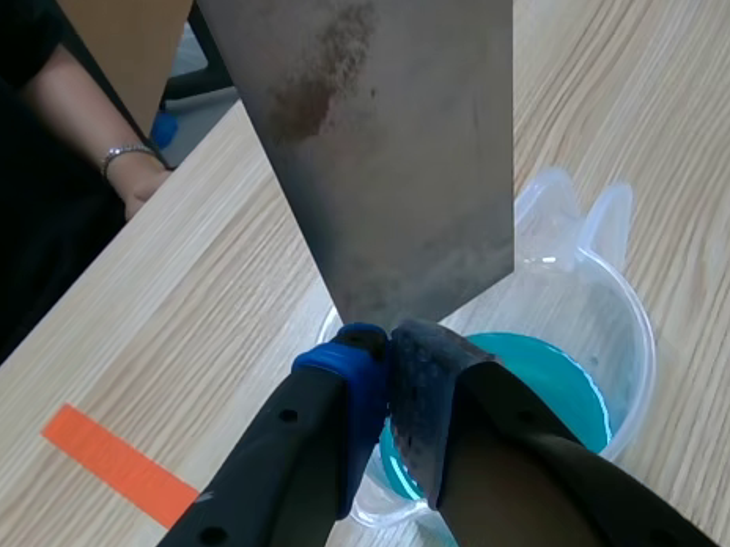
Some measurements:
* **nearest pick (point <372, 499>, point <101, 129>):** point <372, 499>
* **point <74, 139> vs point <449, 494> nearer camera:** point <449, 494>
* **point <466, 190> distance from viewpoint (cm):** 12.1
* **point <565, 29> camera range (cm):** 40.0
* **d(point <74, 139>, point <101, 129>) (cm):** 3.0
